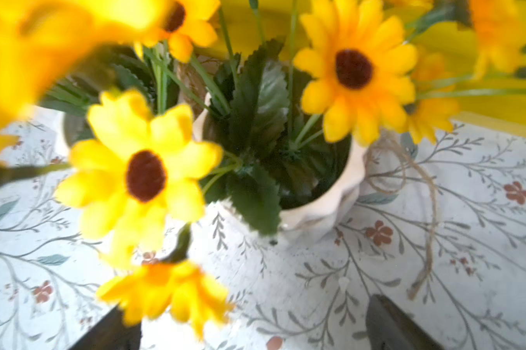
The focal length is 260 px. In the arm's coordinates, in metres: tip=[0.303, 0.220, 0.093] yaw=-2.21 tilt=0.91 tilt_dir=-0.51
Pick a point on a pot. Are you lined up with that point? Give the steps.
Pot: at (325, 208)
Going straight down, the gripper lands at: (281, 304)
Gap right in the image ≈ 0.027 m
Gap up in the image ≈ 0.036 m
Image right, in the arm's axes = (cos(yaw), sin(yaw)) = (cos(-2.21), sin(-2.21)) = (-0.597, -0.803)
Image up, in the arm's axes = (-sin(yaw), cos(yaw)) = (0.803, -0.597)
Move = gap right * image right + gap up * image up = 0.027 * (-0.597, -0.803) + 0.036 * (0.803, -0.597) = (0.013, -0.043) m
Target = tip + move = (0.303, 0.220) + (0.013, -0.043) = (0.316, 0.177) m
Length of the move = sqrt(0.013^2 + (-0.043)^2) = 0.045 m
Lined up (within 0.02 m)? 0.045 >= 0.02, so no
